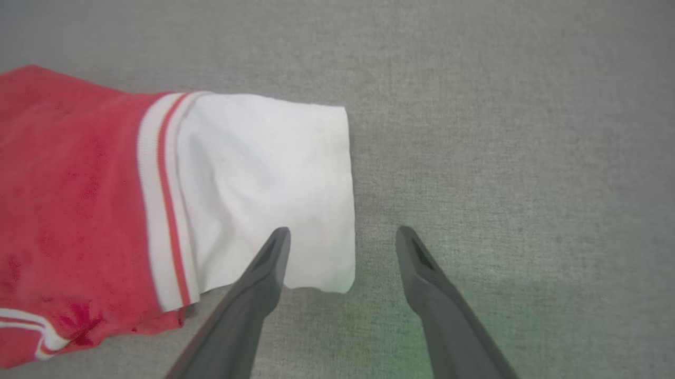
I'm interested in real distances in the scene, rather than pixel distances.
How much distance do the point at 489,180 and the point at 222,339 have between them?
0.135 m

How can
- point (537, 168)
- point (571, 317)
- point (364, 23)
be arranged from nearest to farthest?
point (571, 317), point (537, 168), point (364, 23)

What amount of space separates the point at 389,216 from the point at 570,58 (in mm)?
147

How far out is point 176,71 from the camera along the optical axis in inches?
6.99

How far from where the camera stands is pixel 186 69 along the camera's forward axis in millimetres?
177

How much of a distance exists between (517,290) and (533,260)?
1.6cm

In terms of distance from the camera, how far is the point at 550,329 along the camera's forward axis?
0.368 feet

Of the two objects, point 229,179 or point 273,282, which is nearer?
point 273,282

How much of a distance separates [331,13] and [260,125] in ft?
0.347

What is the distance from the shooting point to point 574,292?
114mm

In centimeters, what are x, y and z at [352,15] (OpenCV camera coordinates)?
(1.1, -12.0, 17.6)

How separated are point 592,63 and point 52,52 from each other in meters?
0.403

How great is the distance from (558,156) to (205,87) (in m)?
0.212

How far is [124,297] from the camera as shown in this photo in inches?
4.71

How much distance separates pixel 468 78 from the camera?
151mm

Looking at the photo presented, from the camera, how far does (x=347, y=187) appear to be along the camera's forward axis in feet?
0.438

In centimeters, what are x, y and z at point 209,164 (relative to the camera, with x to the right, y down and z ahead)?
(-6.4, -1.3, 13.1)

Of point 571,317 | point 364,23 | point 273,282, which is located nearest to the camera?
point 273,282

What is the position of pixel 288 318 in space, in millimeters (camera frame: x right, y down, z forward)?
(-24, 64, 128)

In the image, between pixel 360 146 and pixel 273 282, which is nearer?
pixel 273 282

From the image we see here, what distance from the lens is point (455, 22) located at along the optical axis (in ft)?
0.540

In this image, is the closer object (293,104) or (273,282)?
(273,282)

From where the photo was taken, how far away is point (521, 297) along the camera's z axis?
11.7 cm
